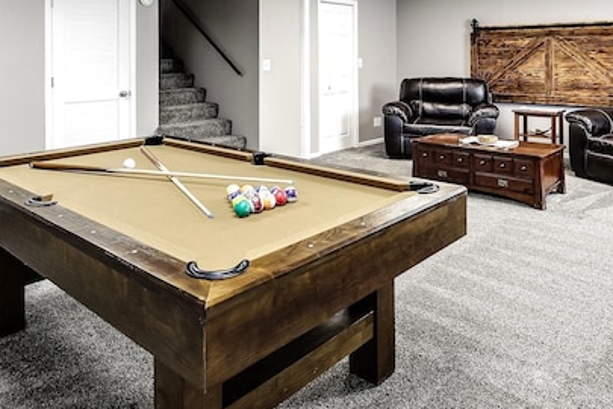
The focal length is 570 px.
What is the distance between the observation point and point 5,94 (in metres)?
4.83

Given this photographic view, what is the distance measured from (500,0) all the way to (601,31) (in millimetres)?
1367

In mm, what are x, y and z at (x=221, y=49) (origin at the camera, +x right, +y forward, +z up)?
(-1000, 6680, 1839)

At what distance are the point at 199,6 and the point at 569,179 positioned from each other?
186 inches

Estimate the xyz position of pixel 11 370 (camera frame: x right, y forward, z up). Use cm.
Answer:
(-116, 236, -65)

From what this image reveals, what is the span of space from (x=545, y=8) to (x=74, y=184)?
21.6 ft

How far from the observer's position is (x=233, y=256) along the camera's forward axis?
56.8 inches

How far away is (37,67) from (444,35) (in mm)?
5346

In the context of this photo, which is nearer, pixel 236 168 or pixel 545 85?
pixel 236 168

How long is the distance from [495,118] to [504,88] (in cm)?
104

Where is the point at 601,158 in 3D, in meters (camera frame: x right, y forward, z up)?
(2.91, 5.53, 0.46)

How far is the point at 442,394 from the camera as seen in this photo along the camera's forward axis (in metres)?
2.16

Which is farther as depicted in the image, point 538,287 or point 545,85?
point 545,85

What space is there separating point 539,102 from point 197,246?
6.78 meters

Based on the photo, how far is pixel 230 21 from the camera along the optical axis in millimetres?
6516

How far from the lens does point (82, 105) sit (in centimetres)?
533

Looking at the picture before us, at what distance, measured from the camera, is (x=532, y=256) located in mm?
3594

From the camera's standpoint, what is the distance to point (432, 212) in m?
1.83

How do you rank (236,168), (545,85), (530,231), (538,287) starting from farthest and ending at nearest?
1. (545,85)
2. (530,231)
3. (538,287)
4. (236,168)

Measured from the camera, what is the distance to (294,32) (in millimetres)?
6545

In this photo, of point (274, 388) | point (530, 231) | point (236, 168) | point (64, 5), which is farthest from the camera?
point (64, 5)

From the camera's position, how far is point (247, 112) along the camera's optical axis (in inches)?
254

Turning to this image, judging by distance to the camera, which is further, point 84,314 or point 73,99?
point 73,99
